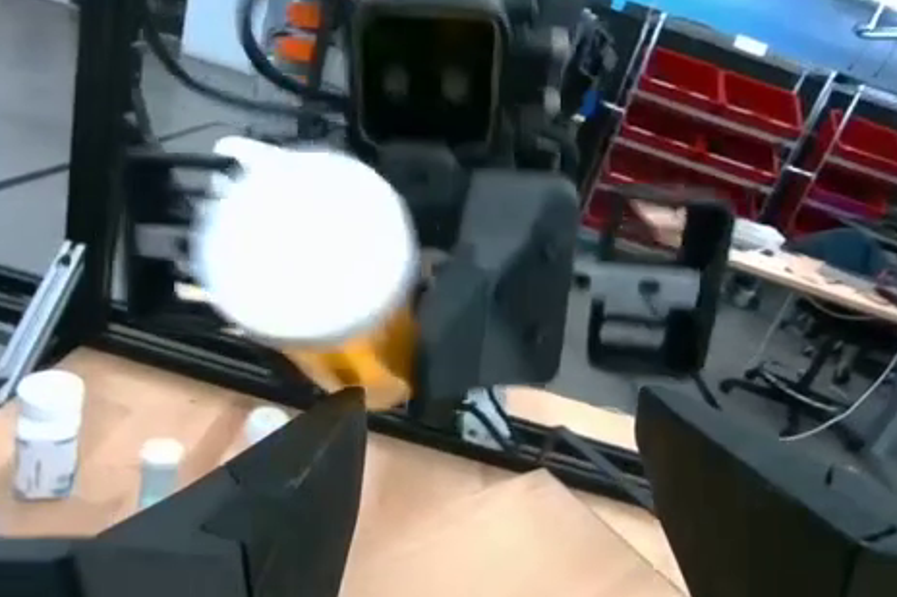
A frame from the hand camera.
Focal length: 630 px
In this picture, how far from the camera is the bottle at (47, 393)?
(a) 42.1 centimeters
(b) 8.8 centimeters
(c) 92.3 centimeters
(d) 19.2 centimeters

a

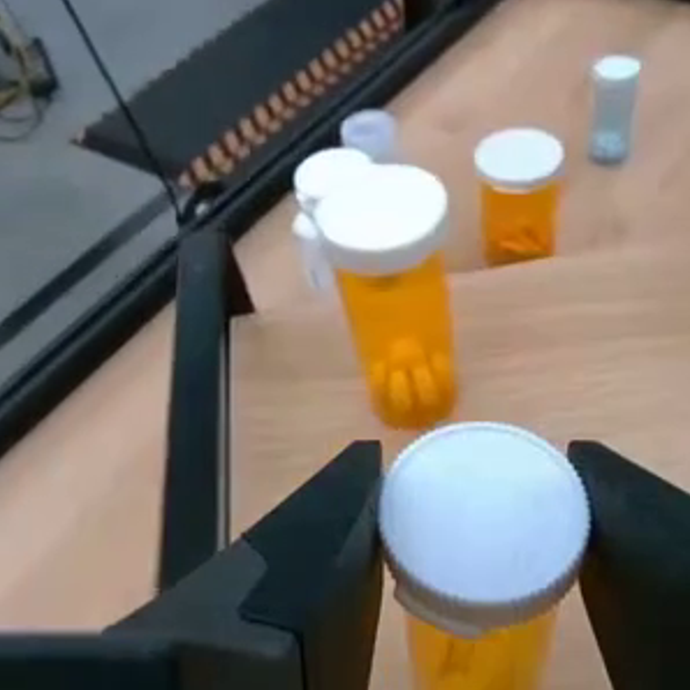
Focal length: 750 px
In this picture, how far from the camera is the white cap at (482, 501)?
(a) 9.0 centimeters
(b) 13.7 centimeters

a

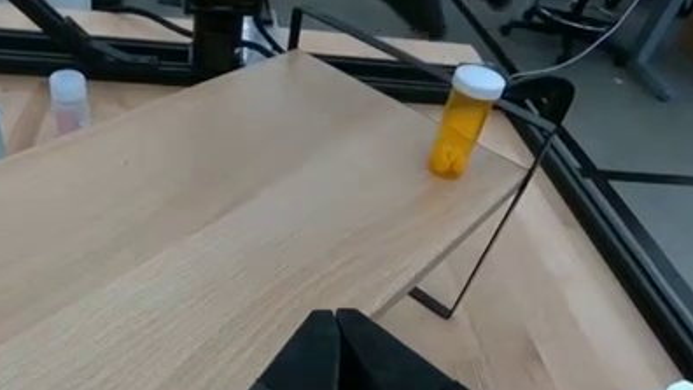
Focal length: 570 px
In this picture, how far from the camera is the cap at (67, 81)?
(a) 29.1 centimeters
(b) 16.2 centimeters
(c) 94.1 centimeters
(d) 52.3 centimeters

d

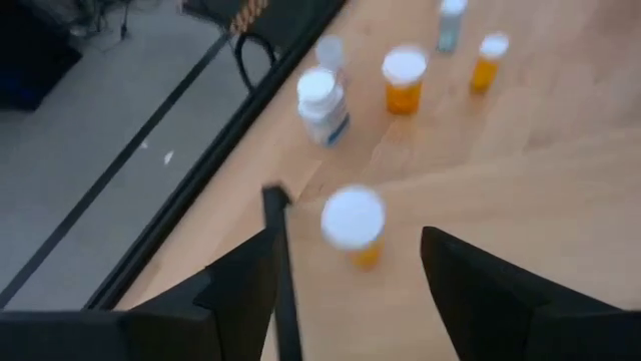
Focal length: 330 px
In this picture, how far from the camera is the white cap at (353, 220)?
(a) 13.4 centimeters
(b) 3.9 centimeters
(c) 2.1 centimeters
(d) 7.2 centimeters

a

